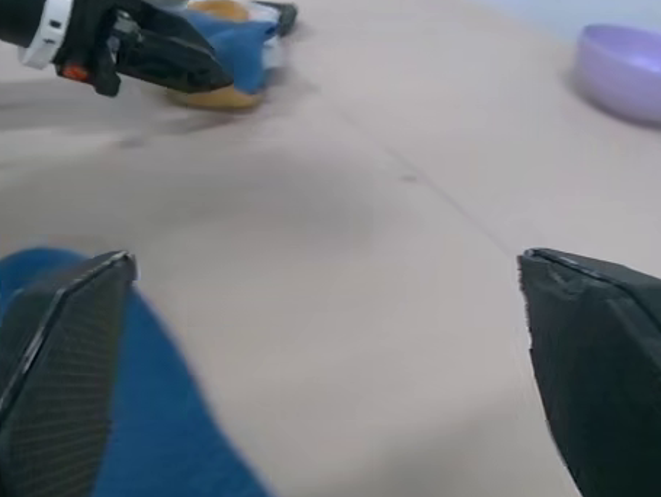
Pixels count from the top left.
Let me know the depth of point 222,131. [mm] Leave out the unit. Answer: 347
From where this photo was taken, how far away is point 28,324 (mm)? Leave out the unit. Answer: 65
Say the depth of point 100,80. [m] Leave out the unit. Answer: 0.272
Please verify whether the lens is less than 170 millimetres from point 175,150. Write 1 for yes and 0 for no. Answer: 0
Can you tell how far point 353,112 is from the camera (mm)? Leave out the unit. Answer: 405
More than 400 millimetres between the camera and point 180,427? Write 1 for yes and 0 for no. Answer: 0
